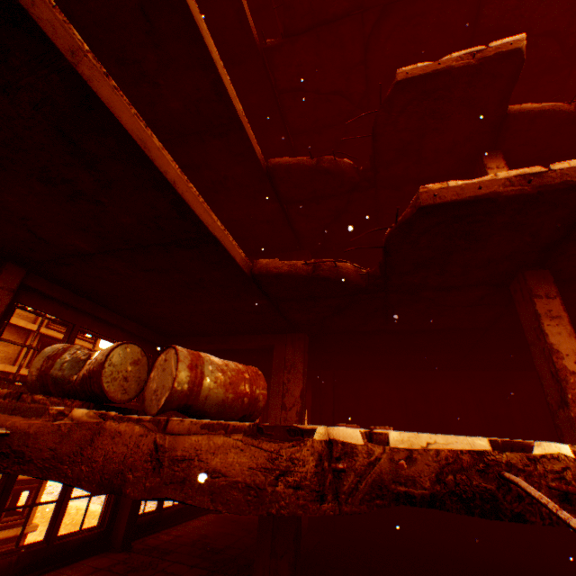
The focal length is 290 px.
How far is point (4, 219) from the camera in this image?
465cm

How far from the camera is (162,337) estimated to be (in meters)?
9.84

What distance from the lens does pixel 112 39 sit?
4.91 metres

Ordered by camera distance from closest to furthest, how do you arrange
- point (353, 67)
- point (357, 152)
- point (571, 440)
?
1. point (571, 440)
2. point (353, 67)
3. point (357, 152)

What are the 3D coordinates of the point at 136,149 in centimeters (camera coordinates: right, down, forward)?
(-175, -159, 331)

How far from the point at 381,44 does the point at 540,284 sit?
6.77 metres

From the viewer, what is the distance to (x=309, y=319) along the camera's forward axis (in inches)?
300

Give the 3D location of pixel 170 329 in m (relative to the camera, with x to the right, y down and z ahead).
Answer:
(-3.76, 1.34, 9.21)

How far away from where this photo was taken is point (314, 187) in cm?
748

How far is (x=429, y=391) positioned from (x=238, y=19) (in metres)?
13.2

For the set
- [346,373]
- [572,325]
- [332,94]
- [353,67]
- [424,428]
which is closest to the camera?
[572,325]

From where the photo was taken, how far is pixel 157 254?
527cm

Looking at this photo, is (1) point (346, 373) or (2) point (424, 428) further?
(1) point (346, 373)

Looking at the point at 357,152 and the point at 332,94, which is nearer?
the point at 332,94

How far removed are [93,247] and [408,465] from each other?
19.1 feet

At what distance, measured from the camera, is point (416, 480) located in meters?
1.47

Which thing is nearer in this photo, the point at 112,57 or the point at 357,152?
the point at 112,57

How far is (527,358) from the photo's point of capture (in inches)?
368

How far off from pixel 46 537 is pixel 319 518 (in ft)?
26.9

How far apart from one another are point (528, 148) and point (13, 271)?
11040mm

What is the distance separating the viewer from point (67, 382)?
8.23ft

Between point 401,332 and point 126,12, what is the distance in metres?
8.72

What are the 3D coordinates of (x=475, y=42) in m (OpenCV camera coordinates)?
(4.56, -5.96, 7.00)
